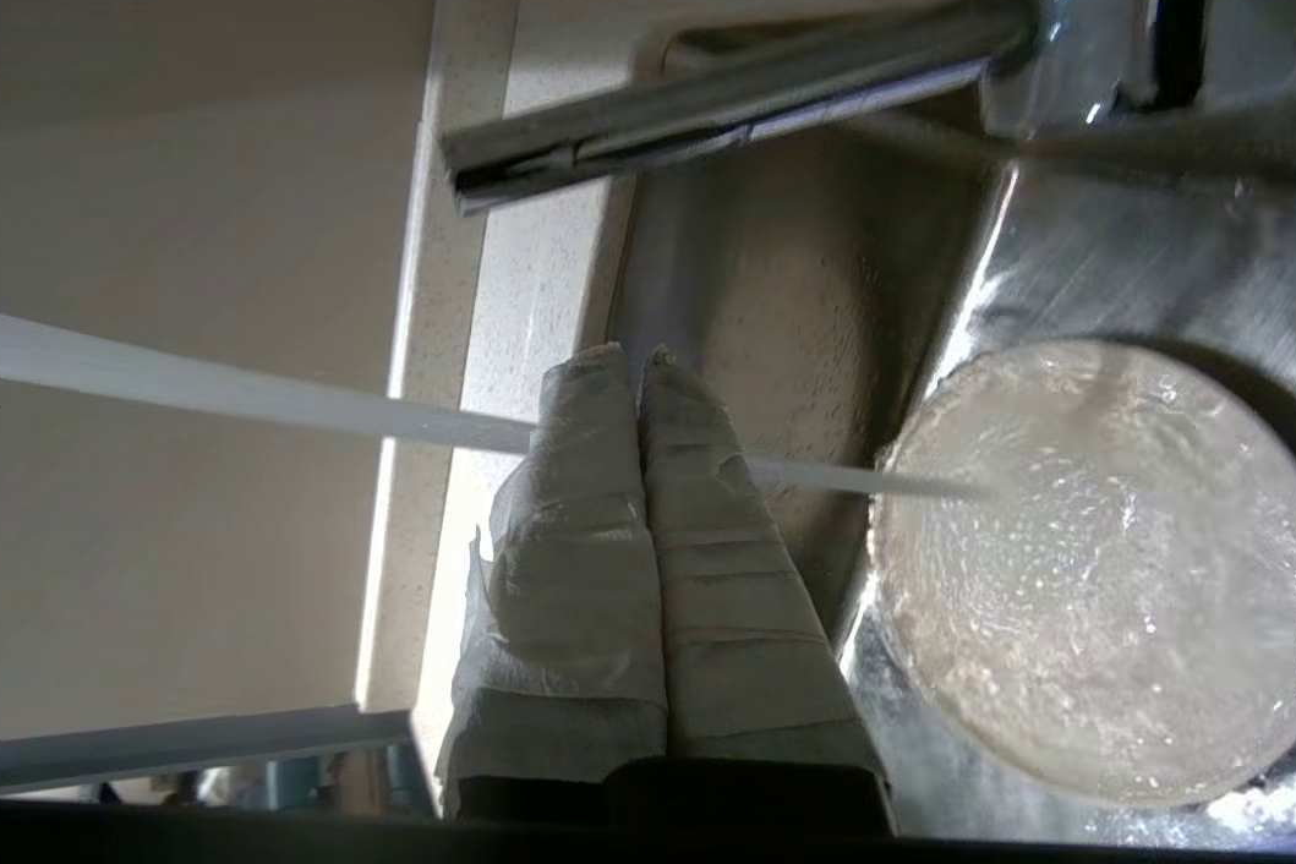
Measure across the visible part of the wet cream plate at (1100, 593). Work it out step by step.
Actual span ≈ 19.8 cm
Edge pixels: (1100, 342), (1100, 802)
Span in pixels = 802 - 342 = 460 px
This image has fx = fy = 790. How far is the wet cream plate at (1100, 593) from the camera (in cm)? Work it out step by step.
Depth = focal length × actual span / span in pixels = 790 × 19.8 / 460 = 34.0 cm
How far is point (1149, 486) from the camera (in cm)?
31.5
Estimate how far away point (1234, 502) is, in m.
0.289
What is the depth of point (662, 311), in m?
0.385
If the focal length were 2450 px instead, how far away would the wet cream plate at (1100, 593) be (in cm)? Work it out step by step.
Depth = focal length × actual span / span in pixels = 2450 × 19.8 / 460 = 105.5 cm
